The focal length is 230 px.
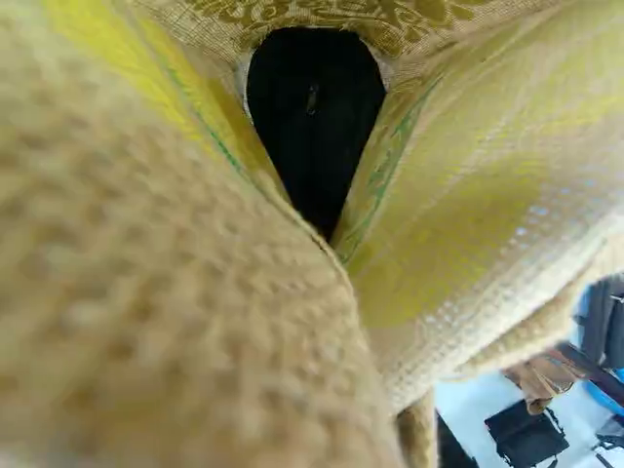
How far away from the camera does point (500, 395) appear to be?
1293 millimetres

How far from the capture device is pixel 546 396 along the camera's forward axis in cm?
100.9

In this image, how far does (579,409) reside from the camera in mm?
1240

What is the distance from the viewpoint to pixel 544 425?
121.8 cm

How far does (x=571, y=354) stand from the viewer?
964mm

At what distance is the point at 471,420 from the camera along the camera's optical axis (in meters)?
1.325

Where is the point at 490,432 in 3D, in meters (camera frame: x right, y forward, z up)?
(0.977, 1.303, -1.087)

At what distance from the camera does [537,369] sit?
1127 mm

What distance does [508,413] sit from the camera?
130.0cm

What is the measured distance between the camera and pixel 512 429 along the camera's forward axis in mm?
1258

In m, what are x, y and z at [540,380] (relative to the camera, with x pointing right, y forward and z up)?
(1.050, 1.080, -0.657)
